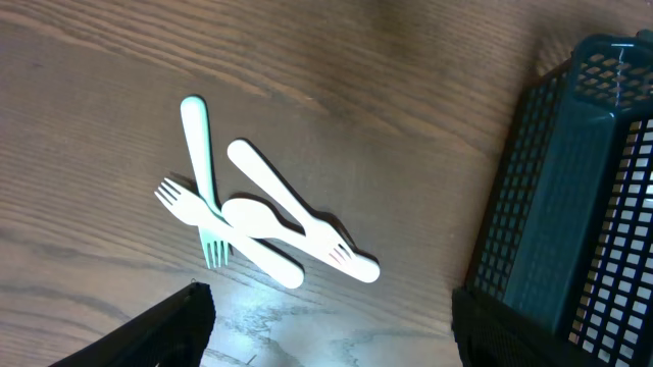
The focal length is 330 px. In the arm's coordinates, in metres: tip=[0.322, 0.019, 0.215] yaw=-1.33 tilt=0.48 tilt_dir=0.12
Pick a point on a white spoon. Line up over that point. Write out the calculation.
White spoon: pixel (250, 217)
Going straight down, the gripper lands at: (313, 224)
Error right in the image ≈ -0.058 m
Error up in the image ≈ 0.005 m
Image right, in the arm's axes = (cos(yaw), sin(yaw)) = (cos(-1.33), sin(-1.33)) = (0.238, -0.971)
Image up, in the arm's axes = (-sin(yaw), cos(yaw)) = (0.971, 0.238)
Move = error right · image right + error up · image up = -0.058 · (0.238, -0.971) + 0.005 · (0.971, 0.238) = (-0.009, 0.058) m
New position = tip + move = (0.322, 0.019) + (-0.009, 0.058) = (0.313, 0.077) m
Length of the move = √((-0.009)² + 0.058²) = 0.059 m
Lined up to begin with (within 0.02 m)? 0.059 ≥ 0.02, so no
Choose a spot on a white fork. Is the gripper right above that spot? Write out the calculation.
White fork: pixel (185, 204)
Going straight down, the gripper lands at: (313, 224)
Error right in the image ≈ -0.116 m
Error up in the image ≈ 0.017 m
Image right, in the arm's axes = (cos(yaw), sin(yaw)) = (cos(-1.33), sin(-1.33)) = (0.238, -0.971)
Image up, in the arm's axes = (-sin(yaw), cos(yaw)) = (0.971, 0.238)
Move = error right · image right + error up · image up = -0.116 · (0.238, -0.971) + 0.017 · (0.971, 0.238) = (-0.011, 0.117) m
New position = tip + move = (0.322, 0.019) + (-0.011, 0.117) = (0.311, 0.136) m
Length of the move = √((-0.011)² + 0.117²) = 0.118 m
Lined up (within 0.02 m)? 0.118 ≥ 0.02, so no
